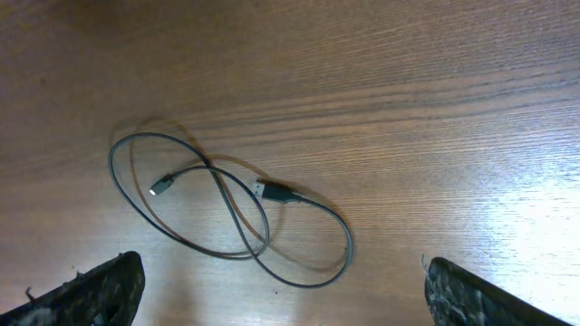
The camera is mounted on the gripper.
Report the point-to-point distance between the surface at (375, 165) and the surface at (194, 283). Use a full sentence.

Taking depth into account, the surface at (375, 165) and the surface at (194, 283) are 29.0 cm apart.

What distance is the surface at (224, 168) from the camera at? Use a full sentence.

The distance between the lens and the surface at (224, 168) is 29.8 cm.

Could you estimate how far the surface at (411, 268) is from the camera? Use a full sentence.

The surface at (411, 268) appears at a camera distance of 27.8 cm.

how far is the surface at (411, 268) from the surface at (224, 168) in real life
Use a full sentence.

From the surface at (224, 168) to the surface at (411, 268) it is 20.6 cm.

distance camera the surface at (214, 95)
Use a full sentence.

Judging by eye, the surface at (214, 95) is 26.8 cm from the camera.

What's the range from the camera to the surface at (375, 165)? Use a full sentence.

The z-distance from the camera to the surface at (375, 165) is 24.8 cm.

What depth would a depth sensor at the camera report for the surface at (498, 16)? Use a full sentence.

The surface at (498, 16) has a depth from the camera of 18.4 cm.

Is the surface at (194, 283) located more distant from the camera compared to the surface at (413, 16)? Write 1 for yes and 0 for no.

1

